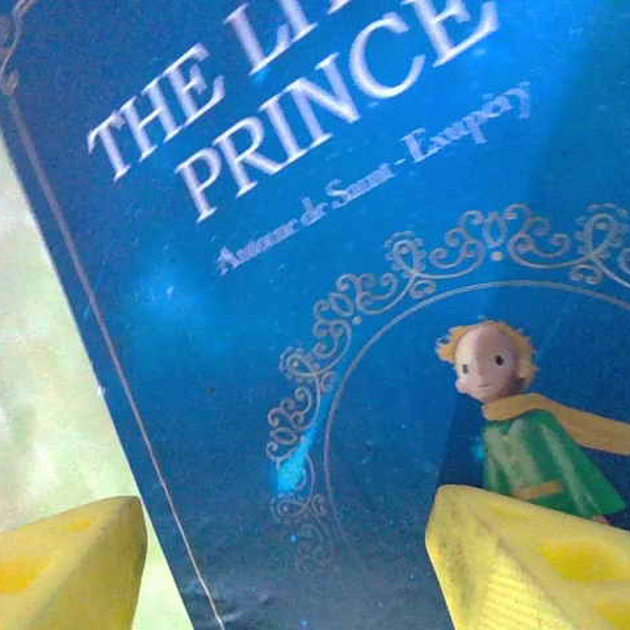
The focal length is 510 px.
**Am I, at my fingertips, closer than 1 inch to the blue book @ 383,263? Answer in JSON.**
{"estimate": false}

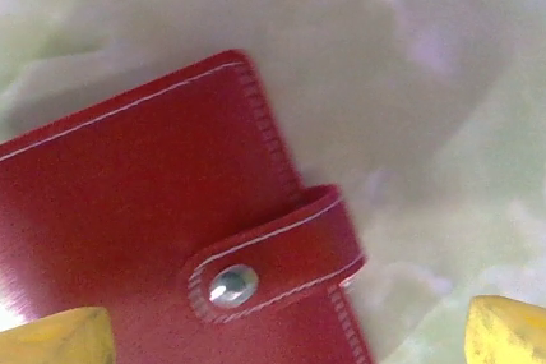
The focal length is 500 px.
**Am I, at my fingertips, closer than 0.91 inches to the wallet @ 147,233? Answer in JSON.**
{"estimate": false}

